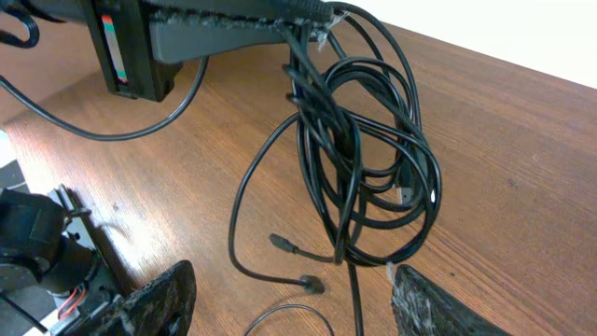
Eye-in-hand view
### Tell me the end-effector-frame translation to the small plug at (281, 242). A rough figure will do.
Move the gripper 2cm left, 20cm down and 27cm forward.

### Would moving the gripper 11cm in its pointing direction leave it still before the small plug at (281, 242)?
yes

